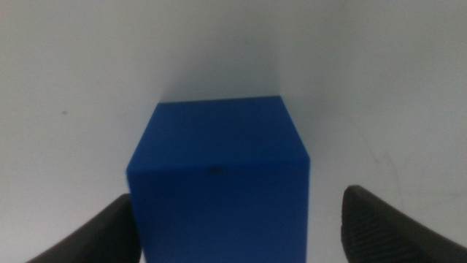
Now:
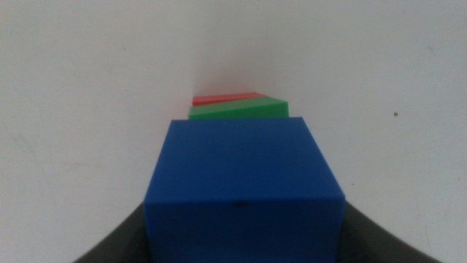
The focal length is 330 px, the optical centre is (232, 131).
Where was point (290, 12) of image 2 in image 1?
out of view
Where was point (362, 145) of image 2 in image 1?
out of view
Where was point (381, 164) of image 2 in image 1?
out of view
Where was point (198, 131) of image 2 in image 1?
moved
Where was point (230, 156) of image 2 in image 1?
moved
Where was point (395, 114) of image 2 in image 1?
out of view
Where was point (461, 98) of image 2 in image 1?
out of view
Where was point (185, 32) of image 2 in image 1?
out of view
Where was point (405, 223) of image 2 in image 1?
out of view
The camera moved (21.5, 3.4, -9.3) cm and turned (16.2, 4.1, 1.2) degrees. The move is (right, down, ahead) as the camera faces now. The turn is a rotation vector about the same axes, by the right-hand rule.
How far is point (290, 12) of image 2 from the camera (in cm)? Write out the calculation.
Match in image 1: out of view, so can't triangulate
Estimated depth ≈ 25.4 cm
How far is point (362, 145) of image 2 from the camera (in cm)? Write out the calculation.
Match in image 1: out of view, so can't triangulate
Estimated depth ≈ 27.6 cm
